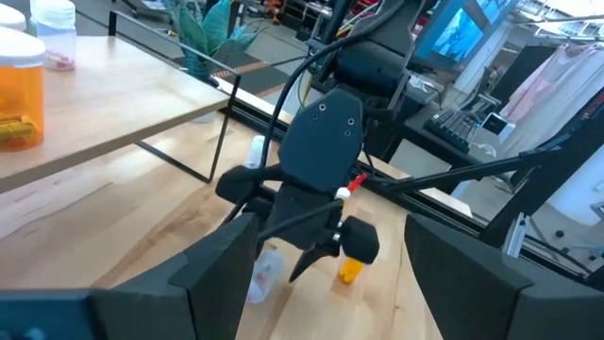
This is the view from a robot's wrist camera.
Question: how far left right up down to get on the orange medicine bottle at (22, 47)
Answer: Left: 0.177m, then up: 0.064m.

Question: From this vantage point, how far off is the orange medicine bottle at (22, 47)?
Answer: Roughly 0.178m.

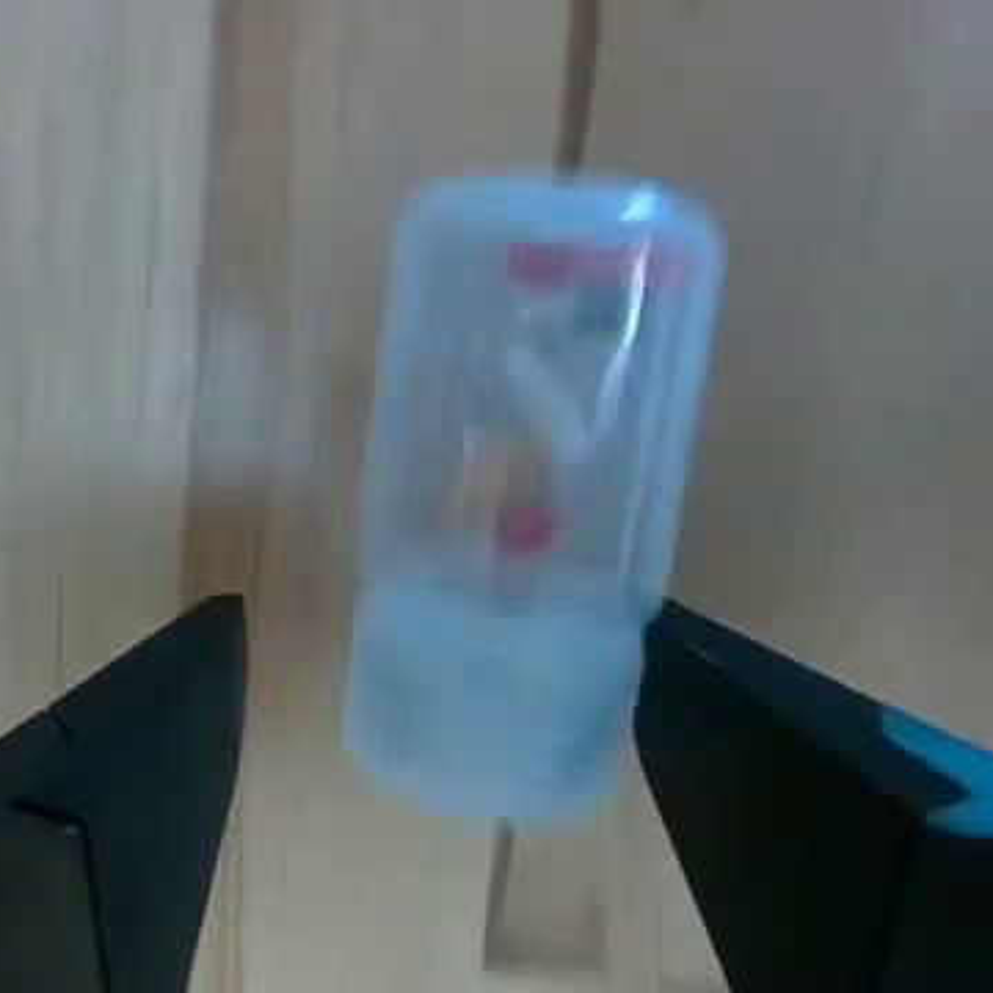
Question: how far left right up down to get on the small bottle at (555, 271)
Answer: Right: 0.011m, then up: 0.043m.

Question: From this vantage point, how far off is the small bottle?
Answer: Roughly 0.105m.

